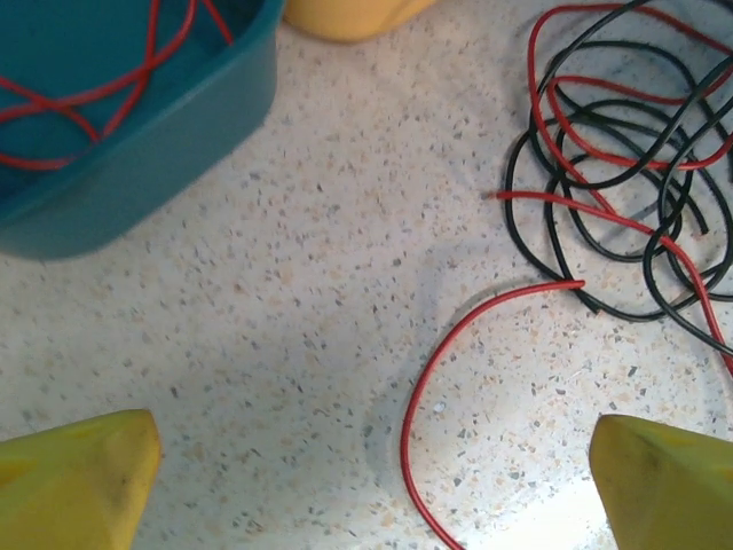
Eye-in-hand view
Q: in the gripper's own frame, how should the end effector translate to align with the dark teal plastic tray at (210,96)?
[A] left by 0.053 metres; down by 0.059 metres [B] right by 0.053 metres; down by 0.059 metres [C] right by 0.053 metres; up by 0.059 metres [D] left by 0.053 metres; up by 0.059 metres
D
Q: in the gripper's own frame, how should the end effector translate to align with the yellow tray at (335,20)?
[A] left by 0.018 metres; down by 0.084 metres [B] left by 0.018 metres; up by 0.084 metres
B
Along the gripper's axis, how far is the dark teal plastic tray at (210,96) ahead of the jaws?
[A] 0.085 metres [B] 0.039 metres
A
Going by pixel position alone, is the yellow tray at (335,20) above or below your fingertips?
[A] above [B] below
A
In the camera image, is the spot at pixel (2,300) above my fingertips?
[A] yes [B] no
A
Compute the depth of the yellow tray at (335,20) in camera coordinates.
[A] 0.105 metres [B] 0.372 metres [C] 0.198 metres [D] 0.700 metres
C
